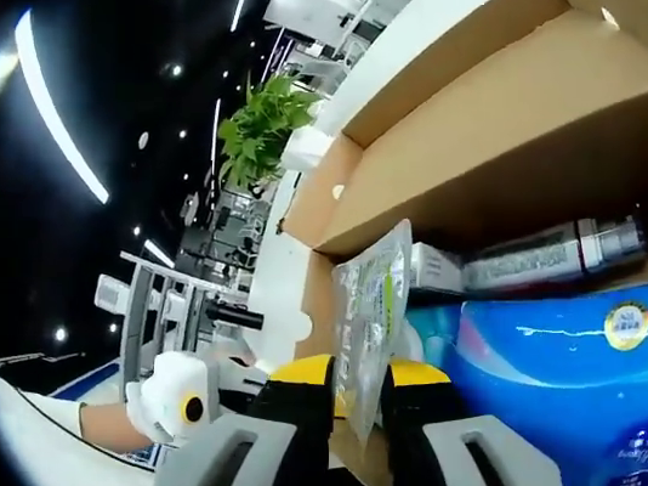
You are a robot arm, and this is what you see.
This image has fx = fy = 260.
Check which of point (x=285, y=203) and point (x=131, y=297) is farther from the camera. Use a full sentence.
Of point (x=285, y=203) and point (x=131, y=297), the more remote from the camera is point (x=131, y=297).

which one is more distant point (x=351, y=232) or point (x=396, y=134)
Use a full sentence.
Comparing point (x=351, y=232) with point (x=396, y=134), the object at greater depth is point (x=396, y=134).

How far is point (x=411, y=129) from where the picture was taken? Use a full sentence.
Relative to the camera, point (x=411, y=129) sits at a depth of 19 cm.

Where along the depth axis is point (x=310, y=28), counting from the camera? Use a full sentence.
Along the camera's viewing axis, point (x=310, y=28) is 386 cm out.

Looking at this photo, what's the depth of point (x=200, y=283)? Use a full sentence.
The distance between the lens and point (x=200, y=283) is 204 cm.

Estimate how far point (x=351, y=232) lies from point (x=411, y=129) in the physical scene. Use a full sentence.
Going straight from point (x=411, y=129) to point (x=351, y=232) covers 10 cm.

